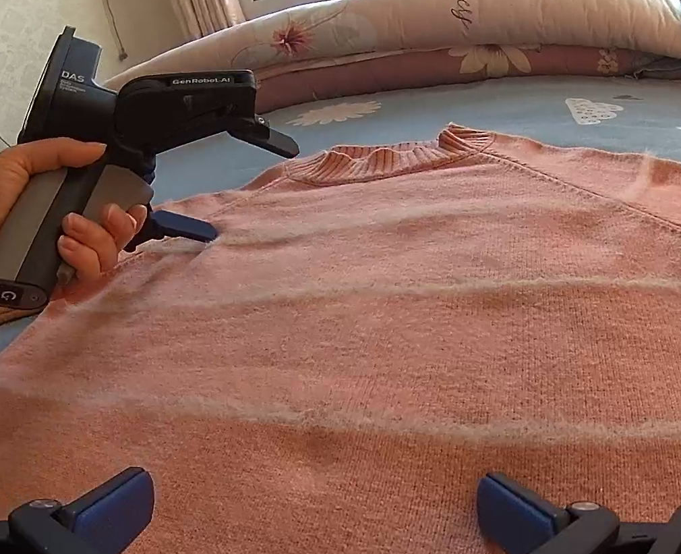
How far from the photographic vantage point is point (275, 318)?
0.256m

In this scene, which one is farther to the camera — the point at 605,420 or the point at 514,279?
the point at 514,279

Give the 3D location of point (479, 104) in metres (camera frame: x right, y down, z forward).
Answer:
(0.181, -0.230, 0.618)

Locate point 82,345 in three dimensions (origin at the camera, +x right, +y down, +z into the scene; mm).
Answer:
(-165, 40, 292)

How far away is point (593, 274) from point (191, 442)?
193mm

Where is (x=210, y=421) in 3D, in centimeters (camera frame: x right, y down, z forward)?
(-5.3, 5.8, 19.4)

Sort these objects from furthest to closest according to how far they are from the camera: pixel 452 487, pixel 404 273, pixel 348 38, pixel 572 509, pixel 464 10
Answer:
pixel 348 38 > pixel 464 10 > pixel 404 273 > pixel 452 487 > pixel 572 509

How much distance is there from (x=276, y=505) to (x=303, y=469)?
1.7 cm

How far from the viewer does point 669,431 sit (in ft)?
0.441

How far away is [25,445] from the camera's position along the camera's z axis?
21.0 cm

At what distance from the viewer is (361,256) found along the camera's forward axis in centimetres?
29.5

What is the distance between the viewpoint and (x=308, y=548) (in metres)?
0.135

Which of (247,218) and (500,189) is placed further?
(247,218)

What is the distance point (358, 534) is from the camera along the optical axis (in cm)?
13.6

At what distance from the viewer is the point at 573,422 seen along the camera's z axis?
151mm

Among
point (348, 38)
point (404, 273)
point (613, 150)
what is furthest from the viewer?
point (348, 38)

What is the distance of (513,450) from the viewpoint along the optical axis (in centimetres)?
14.8

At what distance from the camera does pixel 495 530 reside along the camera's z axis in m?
0.117

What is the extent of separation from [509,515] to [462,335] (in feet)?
0.349

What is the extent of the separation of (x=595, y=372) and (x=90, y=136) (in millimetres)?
287

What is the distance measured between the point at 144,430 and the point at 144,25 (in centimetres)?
285.9

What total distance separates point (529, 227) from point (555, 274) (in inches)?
2.23

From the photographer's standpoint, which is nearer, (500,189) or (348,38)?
(500,189)
